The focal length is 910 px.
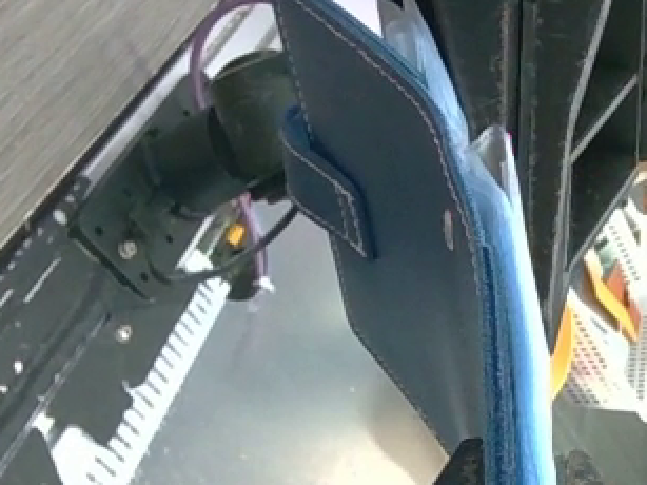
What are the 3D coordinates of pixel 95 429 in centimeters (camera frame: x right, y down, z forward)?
(-12.7, 10.9, 55.8)

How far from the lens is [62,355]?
0.562 m

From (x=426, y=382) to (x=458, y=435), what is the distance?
0.039 feet

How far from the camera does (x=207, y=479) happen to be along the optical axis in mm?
610

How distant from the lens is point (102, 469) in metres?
0.552

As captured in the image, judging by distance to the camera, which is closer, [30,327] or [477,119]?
[477,119]

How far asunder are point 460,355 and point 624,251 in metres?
1.137

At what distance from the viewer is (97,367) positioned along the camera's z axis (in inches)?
22.62

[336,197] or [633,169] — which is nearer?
[336,197]

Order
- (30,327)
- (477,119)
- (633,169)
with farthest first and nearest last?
(30,327), (633,169), (477,119)

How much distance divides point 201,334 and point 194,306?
0.019m

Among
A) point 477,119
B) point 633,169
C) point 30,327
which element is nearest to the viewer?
point 477,119

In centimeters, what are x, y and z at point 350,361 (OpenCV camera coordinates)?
(2.5, 10.1, 78.2)

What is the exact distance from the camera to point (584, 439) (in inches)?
125.30

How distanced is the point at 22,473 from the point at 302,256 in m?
0.320

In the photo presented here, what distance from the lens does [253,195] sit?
23.87 inches

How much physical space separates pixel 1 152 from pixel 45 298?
0.087 m

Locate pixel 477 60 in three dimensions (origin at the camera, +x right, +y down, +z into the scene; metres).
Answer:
(0.029, -0.034, 0.172)

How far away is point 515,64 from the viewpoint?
0.566 feet

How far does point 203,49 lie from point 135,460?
1.092 ft

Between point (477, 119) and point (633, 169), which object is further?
point (633, 169)

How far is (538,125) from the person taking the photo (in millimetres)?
168

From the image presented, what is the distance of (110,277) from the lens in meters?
0.607
